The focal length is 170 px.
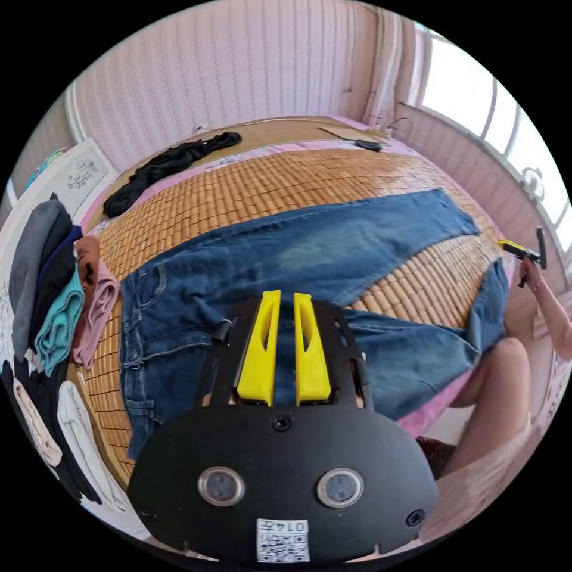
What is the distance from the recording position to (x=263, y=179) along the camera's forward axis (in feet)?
1.522

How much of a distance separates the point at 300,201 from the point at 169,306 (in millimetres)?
388

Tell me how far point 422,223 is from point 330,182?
30.6 cm

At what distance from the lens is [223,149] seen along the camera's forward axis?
65.2cm

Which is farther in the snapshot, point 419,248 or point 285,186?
point 285,186

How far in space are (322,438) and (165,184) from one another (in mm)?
881

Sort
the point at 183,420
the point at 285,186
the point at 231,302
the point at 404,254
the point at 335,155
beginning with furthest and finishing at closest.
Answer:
the point at 335,155
the point at 285,186
the point at 404,254
the point at 231,302
the point at 183,420

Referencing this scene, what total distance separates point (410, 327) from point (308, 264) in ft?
0.690

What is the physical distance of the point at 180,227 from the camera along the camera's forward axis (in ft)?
1.220

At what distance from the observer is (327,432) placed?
0.139 ft

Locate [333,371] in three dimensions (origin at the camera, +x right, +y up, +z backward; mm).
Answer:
(21, -35, -69)

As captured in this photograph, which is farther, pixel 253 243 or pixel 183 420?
pixel 253 243

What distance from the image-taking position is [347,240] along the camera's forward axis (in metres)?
0.337

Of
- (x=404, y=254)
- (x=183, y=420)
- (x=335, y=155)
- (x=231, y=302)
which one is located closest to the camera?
(x=183, y=420)

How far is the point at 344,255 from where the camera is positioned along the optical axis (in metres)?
0.316

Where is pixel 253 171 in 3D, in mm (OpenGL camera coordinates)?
(-122, 425, -495)

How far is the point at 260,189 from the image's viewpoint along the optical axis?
1.420 feet

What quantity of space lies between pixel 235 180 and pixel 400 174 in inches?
27.11

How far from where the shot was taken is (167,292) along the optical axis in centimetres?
26.0

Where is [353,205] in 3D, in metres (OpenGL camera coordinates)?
(0.173, 0.228, -0.392)

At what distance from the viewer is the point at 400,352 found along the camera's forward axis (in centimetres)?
22.0

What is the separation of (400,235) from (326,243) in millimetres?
205
